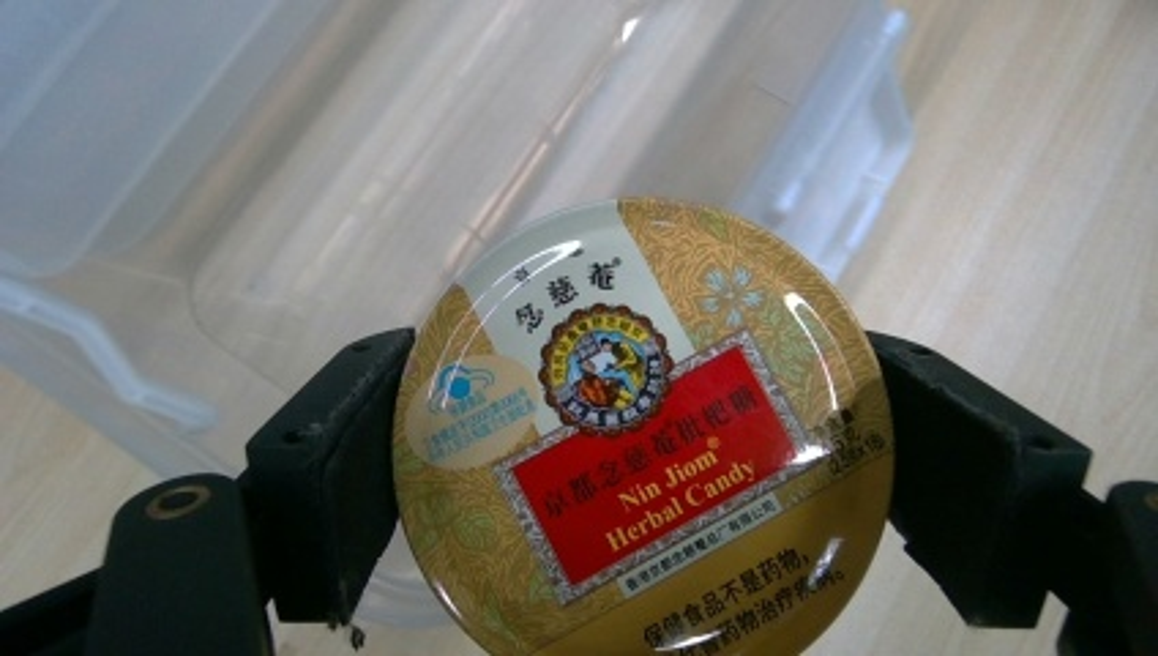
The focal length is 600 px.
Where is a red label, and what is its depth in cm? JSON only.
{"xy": [621, 487], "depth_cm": 7.7}
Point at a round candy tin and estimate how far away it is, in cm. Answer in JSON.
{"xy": [645, 430], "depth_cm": 7.7}
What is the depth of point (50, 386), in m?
0.239
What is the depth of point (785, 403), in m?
0.078
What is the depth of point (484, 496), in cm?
7.7
